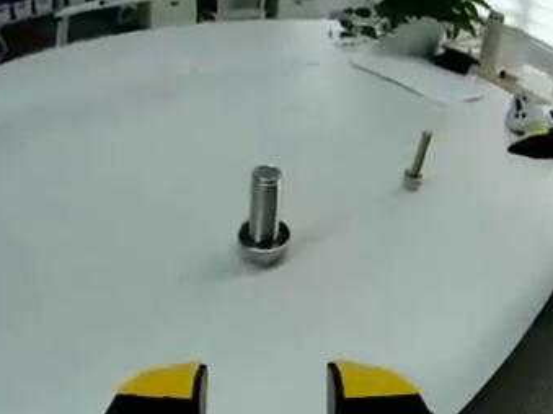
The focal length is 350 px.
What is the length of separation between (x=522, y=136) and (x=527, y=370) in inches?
19.69

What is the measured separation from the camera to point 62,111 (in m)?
0.433

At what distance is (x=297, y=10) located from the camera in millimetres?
2694

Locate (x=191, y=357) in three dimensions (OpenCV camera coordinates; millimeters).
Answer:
(-48, 86, 180)

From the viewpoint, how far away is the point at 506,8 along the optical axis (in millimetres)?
1706

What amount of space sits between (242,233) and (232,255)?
0.019m

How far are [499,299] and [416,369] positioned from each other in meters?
0.104

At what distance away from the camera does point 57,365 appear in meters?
0.160

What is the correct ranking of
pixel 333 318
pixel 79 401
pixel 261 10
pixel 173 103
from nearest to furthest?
1. pixel 79 401
2. pixel 333 318
3. pixel 173 103
4. pixel 261 10

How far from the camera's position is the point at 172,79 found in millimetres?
545

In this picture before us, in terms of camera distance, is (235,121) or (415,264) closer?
(415,264)

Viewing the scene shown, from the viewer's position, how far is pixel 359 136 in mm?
414

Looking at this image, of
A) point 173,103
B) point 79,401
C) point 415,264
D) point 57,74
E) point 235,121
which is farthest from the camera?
point 57,74

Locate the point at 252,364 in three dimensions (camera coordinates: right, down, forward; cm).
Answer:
(-1.3, 8.9, 18.1)

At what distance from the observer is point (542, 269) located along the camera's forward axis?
25.1 cm

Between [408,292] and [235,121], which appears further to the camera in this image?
[235,121]

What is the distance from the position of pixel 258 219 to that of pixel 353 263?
79 millimetres

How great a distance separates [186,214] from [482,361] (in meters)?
0.249

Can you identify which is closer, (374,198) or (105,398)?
(105,398)

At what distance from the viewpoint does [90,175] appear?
1.024 ft

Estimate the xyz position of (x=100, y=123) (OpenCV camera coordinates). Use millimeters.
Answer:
(-230, -111, 403)

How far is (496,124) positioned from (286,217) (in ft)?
1.623

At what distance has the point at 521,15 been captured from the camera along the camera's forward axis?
5.371 ft
